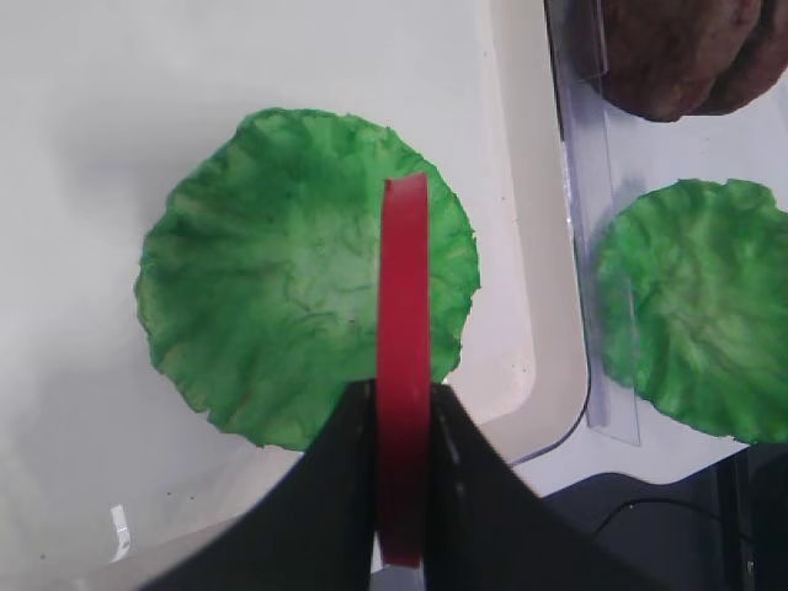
What would a ruler say the tomato slice seen at column 405, row 408 is, lengthwise? No need to be exact.
Answer: I'd guess 70 mm.
Work out how far the tomato slice seen at column 405, row 408 is from the camera's viewpoint. No need to be exact.
Answer: I'd estimate 96 mm.
